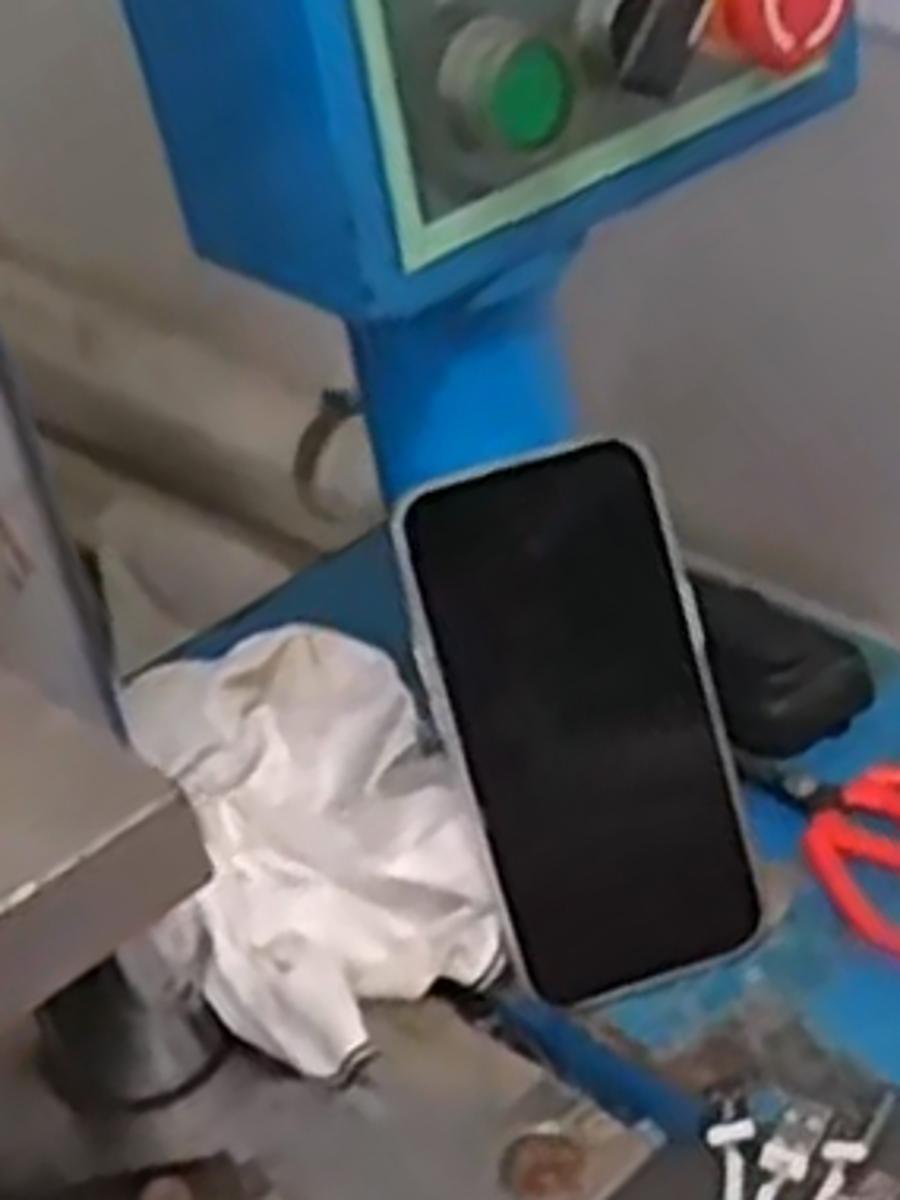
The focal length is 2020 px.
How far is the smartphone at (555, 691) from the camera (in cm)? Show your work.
Opposite edges: (500, 463), (658, 985)
Real size parallel to the image plane ≈ 14.8 cm
Size in pixels = sqrt((658 - 500)^2 + (985 - 463)^2) = 545 px
Depth = focal length * real size / size in pixels = 2020 * 14.8 / 545 = 54.9 cm
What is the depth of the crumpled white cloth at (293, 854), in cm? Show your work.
Opposite edges: (215, 656), (347, 1076)
Real size parallel to the image plane ≈ 12.9 cm
Size in pixels = sqrt((347 - 215)^2 + (1076 - 656)^2) = 440 px
Depth = focal length * real size / size in pixels = 2020 * 12.9 / 440 = 59.2 cm
